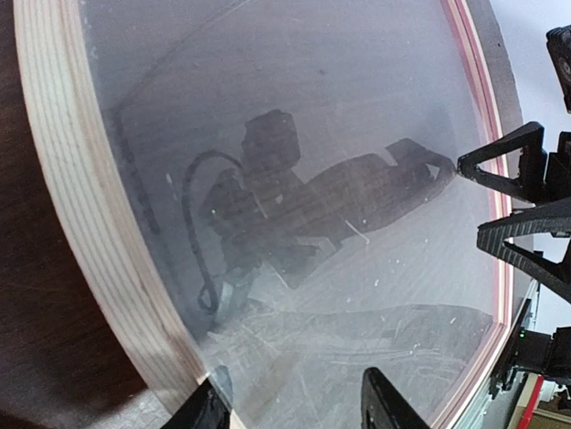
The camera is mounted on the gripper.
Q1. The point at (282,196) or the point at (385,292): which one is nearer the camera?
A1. the point at (282,196)

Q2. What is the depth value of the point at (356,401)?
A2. 15.5 centimetres

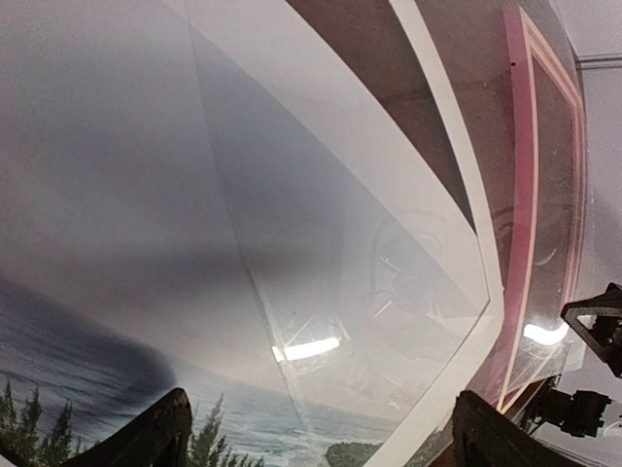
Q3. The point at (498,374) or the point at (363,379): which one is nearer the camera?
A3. the point at (363,379)

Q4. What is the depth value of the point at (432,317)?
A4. 19.1 centimetres

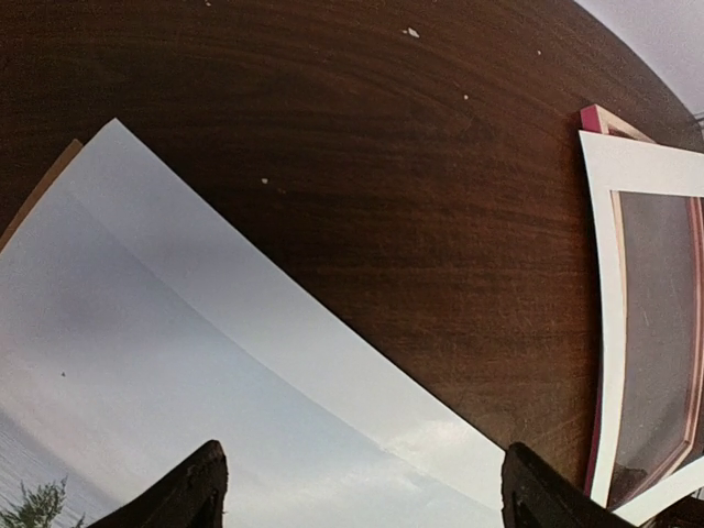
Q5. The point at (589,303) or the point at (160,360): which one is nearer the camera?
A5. the point at (160,360)

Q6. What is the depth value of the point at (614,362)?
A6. 25.6 centimetres

